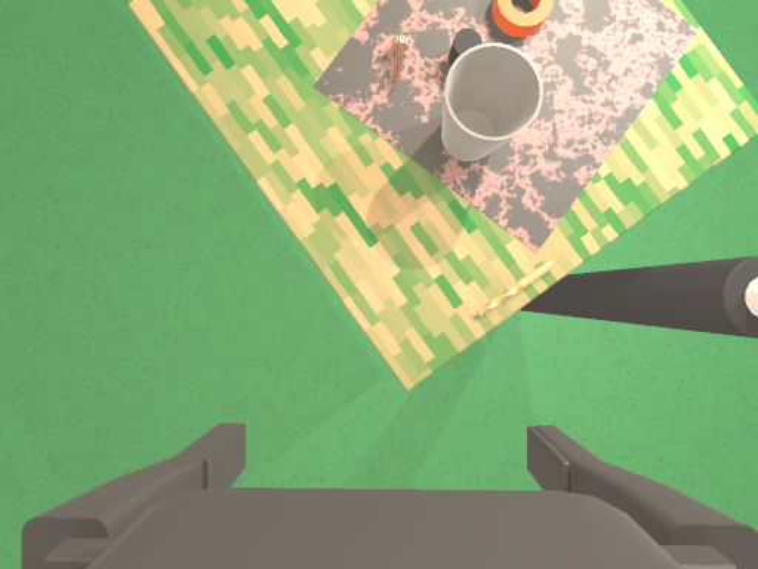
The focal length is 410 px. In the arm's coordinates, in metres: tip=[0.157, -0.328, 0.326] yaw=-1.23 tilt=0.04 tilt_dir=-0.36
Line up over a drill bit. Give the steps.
Drill bit: at (518, 286)
Where the gripper would land: (378, 338)
Offset right in the picture ≈ 0.154 m
Offset up in the picture ≈ 0.057 m
Picture right, in the arm's axes = (cos(yaw), sin(yaw)) = (cos(-1.23), sin(-1.23)) = (0.334, -0.942)
Picture up, in the arm's axes = (-sin(yaw), cos(yaw)) = (0.942, 0.334)
Move = offset right * picture right + offset up * picture up = 0.154 * (0.334, -0.942) + 0.057 * (0.942, 0.334) = (0.105, -0.126) m
New position = tip + move = (0.157, -0.328) + (0.105, -0.126) = (0.262, -0.454) m
Length of the move = sqrt(0.105^2 + (-0.126)^2) = 0.164 m
Lined up before moving (within 0.02 m)? 0.164 >= 0.02, so no
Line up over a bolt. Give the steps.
Bolt: at (398, 48)
Where the gripper would land: (378, 338)
Offset right in the picture ≈ 0.023 m
Offset up in the picture ≈ 0.316 m
Picture right, in the arm's axes = (cos(yaw), sin(yaw)) = (cos(-1.23), sin(-1.23)) = (0.334, -0.942)
Picture up, in the arm's axes = (-sin(yaw), cos(yaw)) = (0.942, 0.334)
Move = offset right * picture right + offset up * picture up = 0.023 * (0.334, -0.942) + 0.316 * (0.942, 0.334) = (0.305, 0.084) m
New position = tip + move = (0.157, -0.328) + (0.305, 0.084) = (0.462, -0.244) m
Length of the move = sqrt(0.305^2 + 0.084^2) = 0.316 m
Lined up before moving (within 0.02 m)? 0.316 >= 0.02, so no
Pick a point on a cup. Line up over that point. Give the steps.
Cup: at (489, 100)
Where the gripper would land: (378, 338)
Offset right in the picture ≈ 0.117 m
Offset up in the picture ≈ 0.252 m
Picture right, in the arm's axes = (cos(yaw), sin(yaw)) = (cos(-1.23), sin(-1.23)) = (0.334, -0.942)
Picture up, in the arm's axes = (-sin(yaw), cos(yaw)) = (0.942, 0.334)
Move = offset right * picture right + offset up * picture up = 0.117 * (0.334, -0.942) + 0.252 * (0.942, 0.334) = (0.276, -0.026) m
New position = tip + move = (0.157, -0.328) + (0.276, -0.026) = (0.433, -0.354) m
Length of the move = sqrt(0.276^2 + (-0.026)^2) = 0.277 m
Lined up before moving (within 0.02 m)? 0.277 >= 0.02, so no
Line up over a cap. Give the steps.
Cap: at (464, 43)
Where the gripper would land: (378, 338)
Offset right in the picture ≈ 0.090 m
Offset up in the picture ≈ 0.311 m
Picture right, in the arm's axes = (cos(yaw), sin(yaw)) = (cos(-1.23), sin(-1.23)) = (0.334, -0.942)
Picture up, in the arm's axes = (-sin(yaw), cos(yaw)) = (0.942, 0.334)
Move = offset right * picture right + offset up * picture up = 0.090 * (0.334, -0.942) + 0.311 * (0.942, 0.334) = (0.323, 0.019) m
New position = tip + move = (0.157, -0.328) + (0.323, 0.019) = (0.480, -0.309) m
Length of the move = sqrt(0.323^2 + 0.019^2) = 0.324 m
Lined up before moving (within 0.02 m)? 0.324 >= 0.02, so no
